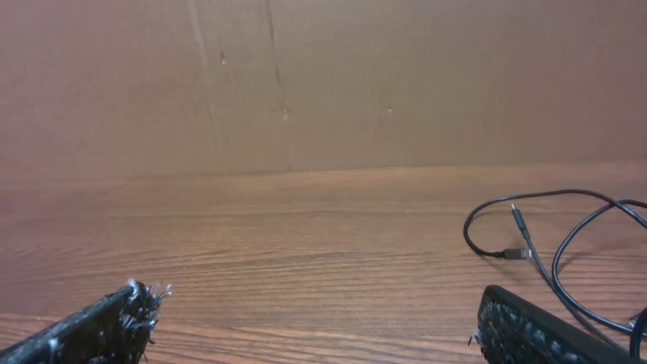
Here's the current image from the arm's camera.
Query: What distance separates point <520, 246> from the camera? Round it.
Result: Estimated at 38 centimetres.
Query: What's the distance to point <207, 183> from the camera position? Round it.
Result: Depth: 66 centimetres.
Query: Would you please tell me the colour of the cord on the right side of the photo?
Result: The cord on the right is black.
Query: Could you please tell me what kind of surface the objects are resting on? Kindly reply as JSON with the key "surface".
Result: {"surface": "a flat surface with a wood-grain look"}
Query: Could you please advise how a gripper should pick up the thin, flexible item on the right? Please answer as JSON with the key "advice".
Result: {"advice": "Grip the cable gently along its length, avoid pulling or bending it sharply near the connectors, and lift slowly in case it snags."}
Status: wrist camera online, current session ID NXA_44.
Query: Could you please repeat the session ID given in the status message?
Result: The session ID is NXA_44.
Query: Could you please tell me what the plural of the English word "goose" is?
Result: The plural of "goose" is "geese".
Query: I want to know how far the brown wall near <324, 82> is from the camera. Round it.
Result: I'd say 58 centimetres.
